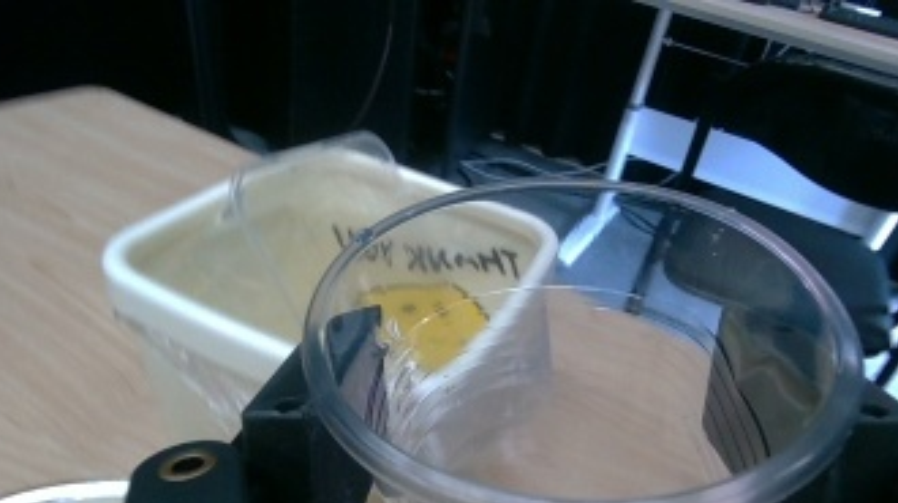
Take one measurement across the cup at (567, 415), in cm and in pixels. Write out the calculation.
True size: about 6.4 cm
Endpoints: (319, 415), (853, 415)
Size in pixels = 853 - 319 = 534 px
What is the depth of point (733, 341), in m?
0.11
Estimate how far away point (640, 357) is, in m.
0.15
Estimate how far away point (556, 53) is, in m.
2.01
